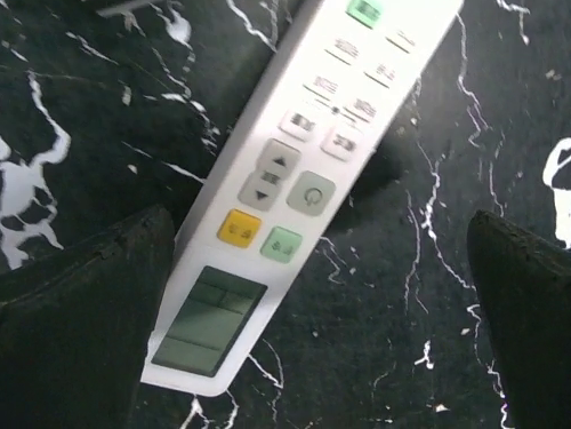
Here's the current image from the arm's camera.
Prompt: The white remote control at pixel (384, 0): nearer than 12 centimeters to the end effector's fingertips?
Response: yes

